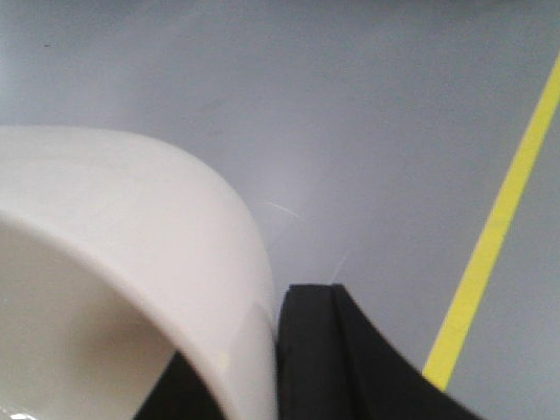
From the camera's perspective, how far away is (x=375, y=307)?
49.33 inches

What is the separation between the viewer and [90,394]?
0.588 feet

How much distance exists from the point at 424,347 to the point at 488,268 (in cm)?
27.6

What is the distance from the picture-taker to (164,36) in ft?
7.428

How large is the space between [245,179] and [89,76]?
0.960 m

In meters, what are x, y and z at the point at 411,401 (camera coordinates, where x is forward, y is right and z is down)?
(0.080, 0.020, 0.029)

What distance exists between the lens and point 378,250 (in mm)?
1362

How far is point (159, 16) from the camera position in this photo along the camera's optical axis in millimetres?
2406

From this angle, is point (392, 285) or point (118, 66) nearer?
point (392, 285)

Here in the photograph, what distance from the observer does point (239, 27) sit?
2.241m

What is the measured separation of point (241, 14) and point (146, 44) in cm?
45.7

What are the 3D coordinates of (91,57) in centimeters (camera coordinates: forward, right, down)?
(220.6, -82.0, -66.6)

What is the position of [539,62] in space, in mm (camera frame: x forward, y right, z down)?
(1841, 923, -527)

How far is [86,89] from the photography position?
6.676ft

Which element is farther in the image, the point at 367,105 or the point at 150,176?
the point at 367,105

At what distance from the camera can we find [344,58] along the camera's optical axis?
78.32 inches

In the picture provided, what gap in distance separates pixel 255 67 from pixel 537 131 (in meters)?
1.028

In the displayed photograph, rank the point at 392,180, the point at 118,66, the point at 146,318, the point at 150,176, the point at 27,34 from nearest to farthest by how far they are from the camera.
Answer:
the point at 150,176 < the point at 146,318 < the point at 392,180 < the point at 118,66 < the point at 27,34

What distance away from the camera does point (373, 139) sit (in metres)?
1.652

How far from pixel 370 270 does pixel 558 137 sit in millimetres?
760

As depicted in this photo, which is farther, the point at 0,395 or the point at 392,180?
the point at 392,180

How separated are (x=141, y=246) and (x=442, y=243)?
1335mm

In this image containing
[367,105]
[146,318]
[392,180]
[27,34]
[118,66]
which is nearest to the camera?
[146,318]
